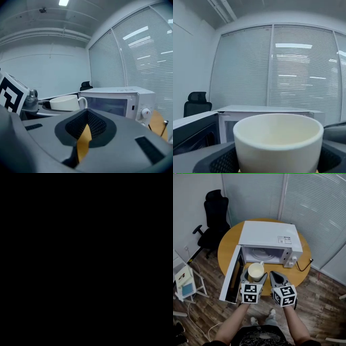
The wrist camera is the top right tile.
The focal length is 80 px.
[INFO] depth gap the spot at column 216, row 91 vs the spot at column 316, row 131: 135.1 cm.
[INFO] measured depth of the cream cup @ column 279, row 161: 4.4 cm.
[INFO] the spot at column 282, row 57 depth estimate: 117.0 cm.
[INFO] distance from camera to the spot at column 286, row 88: 106.7 cm.
